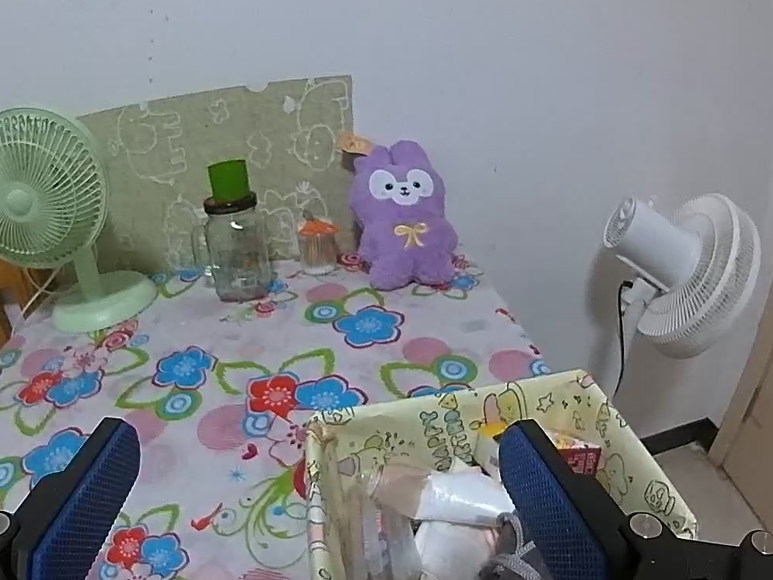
Operator: Rotating the image by a half turn, which half holds the pale yellow printed fabric box at (x=646, y=477), right or left?
Robot: left
Operator: If a cloth is pulled across the picture starting from the right edge, which gets covered first: the purple plush rabbit or the green desk fan?
Robot: the purple plush rabbit
Operator: If the purple plush rabbit slid into the green desk fan, which way would the green desk fan get knocked from the camera's view, left or right?
Robot: left
